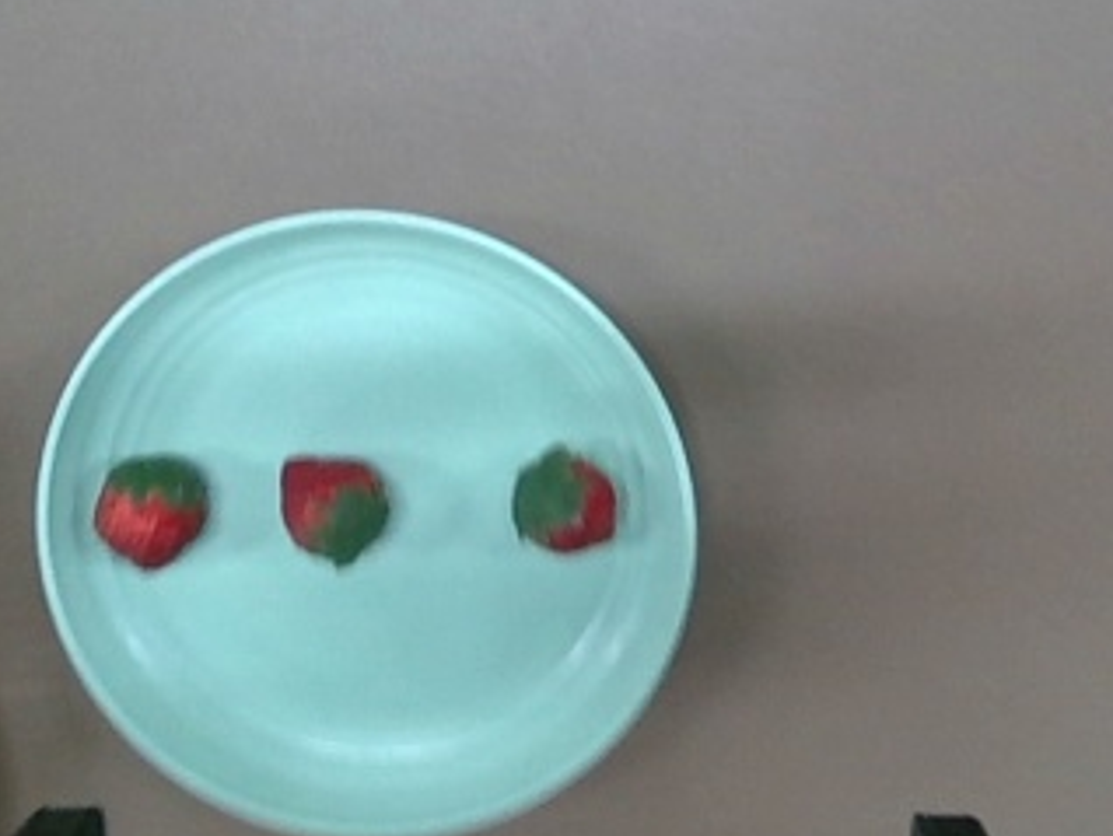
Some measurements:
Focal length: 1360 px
> Suppose the length of the plate at (x=414, y=690) minus the length of the small red strawberry at (x=155, y=508) came out below zero. Must something have gone wrong?
[A] yes
[B] no
A
> A snug case is made for the plate at (x=414, y=690) and another for the small red strawberry at (x=155, y=508). Which case should the gripper reach for to store the plate at (x=414, y=690), the bigger box or the smaller box?
[A] the bigger box
[B] the smaller box
A
